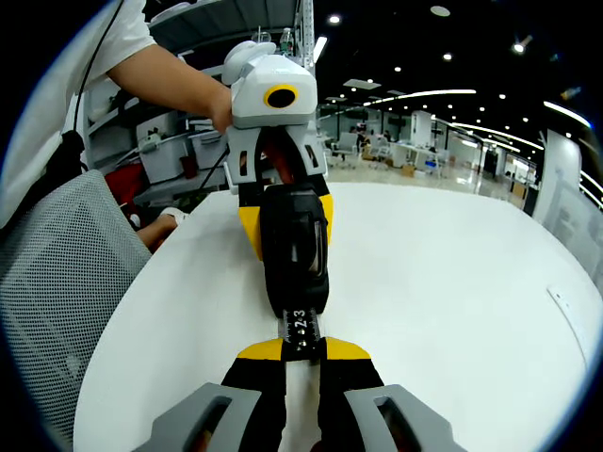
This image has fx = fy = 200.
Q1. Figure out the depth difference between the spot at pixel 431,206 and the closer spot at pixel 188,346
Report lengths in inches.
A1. 9.5

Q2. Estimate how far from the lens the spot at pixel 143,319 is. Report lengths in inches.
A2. 5.3

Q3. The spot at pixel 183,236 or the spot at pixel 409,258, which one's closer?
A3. spot at pixel 409,258

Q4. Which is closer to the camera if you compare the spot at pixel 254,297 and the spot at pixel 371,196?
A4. spot at pixel 254,297

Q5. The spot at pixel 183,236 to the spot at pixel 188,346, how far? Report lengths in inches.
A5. 7.8

